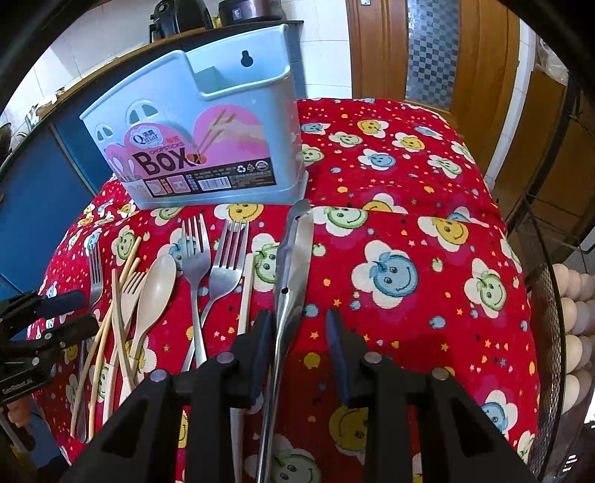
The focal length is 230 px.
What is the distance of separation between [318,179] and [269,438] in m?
0.200

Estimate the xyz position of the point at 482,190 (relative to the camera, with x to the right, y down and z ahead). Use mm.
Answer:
(189, -69, 169)

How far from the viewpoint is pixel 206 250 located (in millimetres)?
158

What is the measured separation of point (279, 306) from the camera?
118 mm

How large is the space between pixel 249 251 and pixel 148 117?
12.1cm

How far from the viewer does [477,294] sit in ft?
0.359

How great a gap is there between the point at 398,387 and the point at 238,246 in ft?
0.420

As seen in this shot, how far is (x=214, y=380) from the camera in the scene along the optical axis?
2.53 inches

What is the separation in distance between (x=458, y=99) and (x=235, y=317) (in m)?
1.322

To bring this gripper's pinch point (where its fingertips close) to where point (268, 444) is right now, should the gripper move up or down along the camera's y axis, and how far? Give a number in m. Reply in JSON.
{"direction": "down", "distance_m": 0.054}

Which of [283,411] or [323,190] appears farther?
[323,190]

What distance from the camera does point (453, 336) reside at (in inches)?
3.86

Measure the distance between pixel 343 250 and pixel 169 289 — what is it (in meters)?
0.119

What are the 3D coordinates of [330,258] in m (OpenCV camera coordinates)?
(0.019, 0.000, 0.134)

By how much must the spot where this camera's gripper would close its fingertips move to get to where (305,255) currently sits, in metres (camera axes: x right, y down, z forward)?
(0.003, -0.038, 0.002)

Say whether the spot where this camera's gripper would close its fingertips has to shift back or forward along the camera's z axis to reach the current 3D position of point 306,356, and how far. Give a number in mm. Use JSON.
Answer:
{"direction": "back", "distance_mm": 19}

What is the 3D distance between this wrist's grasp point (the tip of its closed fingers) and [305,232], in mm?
53

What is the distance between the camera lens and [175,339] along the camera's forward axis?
0.123m

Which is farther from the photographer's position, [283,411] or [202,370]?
[283,411]

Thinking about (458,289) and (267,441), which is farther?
(458,289)

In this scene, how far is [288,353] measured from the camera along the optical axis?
11.0 cm

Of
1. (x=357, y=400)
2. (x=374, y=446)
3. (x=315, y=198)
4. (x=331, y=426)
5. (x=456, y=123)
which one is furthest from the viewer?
(x=456, y=123)

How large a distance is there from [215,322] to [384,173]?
7.40 inches

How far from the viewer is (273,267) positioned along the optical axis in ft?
0.457

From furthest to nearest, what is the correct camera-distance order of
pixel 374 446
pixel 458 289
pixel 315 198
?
1. pixel 315 198
2. pixel 458 289
3. pixel 374 446

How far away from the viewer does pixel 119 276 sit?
15.7 centimetres

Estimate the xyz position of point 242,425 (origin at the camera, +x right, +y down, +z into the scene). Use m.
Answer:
(-0.029, 0.086, 0.091)
